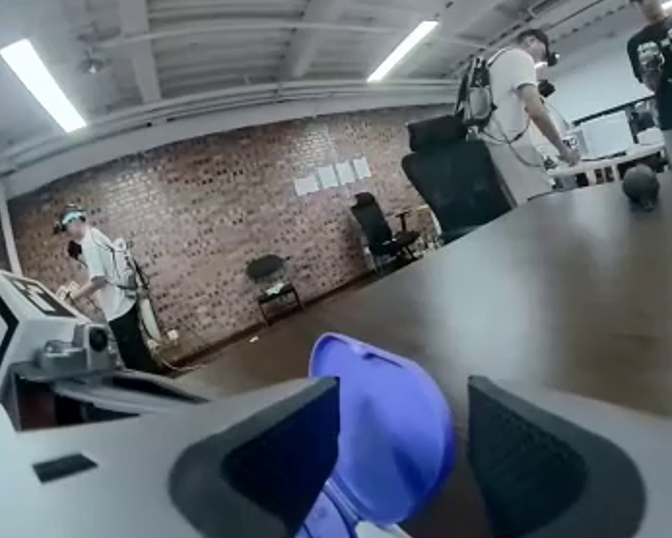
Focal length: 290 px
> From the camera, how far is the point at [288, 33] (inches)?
It's roughly 103.2 inches from the lens.
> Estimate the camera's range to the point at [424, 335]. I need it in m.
0.300 metres, roughly.
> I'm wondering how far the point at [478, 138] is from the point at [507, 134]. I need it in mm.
Straight line: 167 millimetres.
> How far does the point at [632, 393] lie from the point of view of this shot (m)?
Roughly 0.108 metres.
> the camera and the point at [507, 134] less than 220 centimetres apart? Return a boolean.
true
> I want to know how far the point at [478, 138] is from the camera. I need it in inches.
Approximately 52.6 inches.
